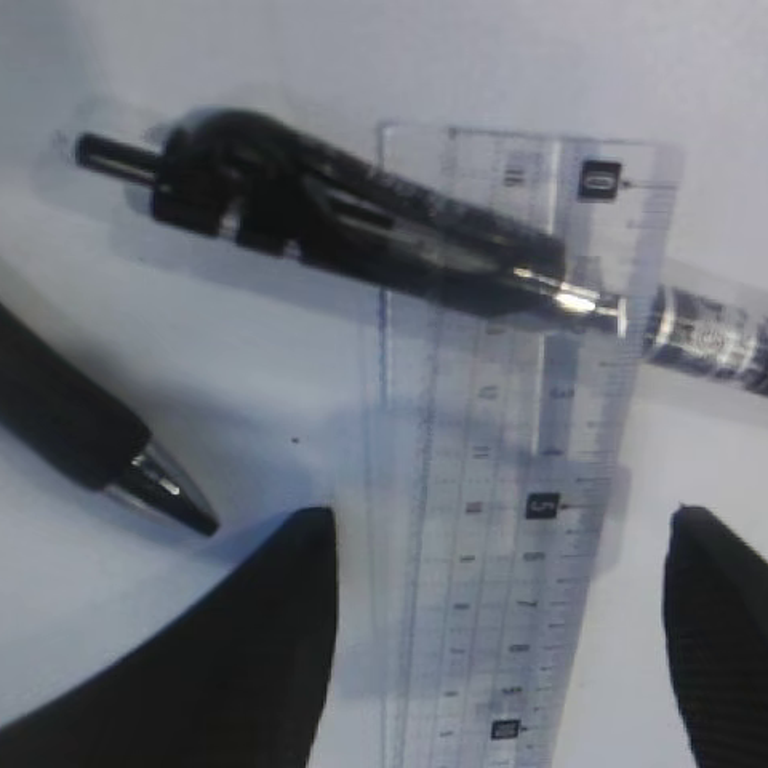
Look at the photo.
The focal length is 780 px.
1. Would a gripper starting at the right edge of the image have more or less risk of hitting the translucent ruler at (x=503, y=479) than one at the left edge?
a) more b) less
a
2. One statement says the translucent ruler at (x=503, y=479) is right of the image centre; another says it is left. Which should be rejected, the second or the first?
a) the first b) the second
b
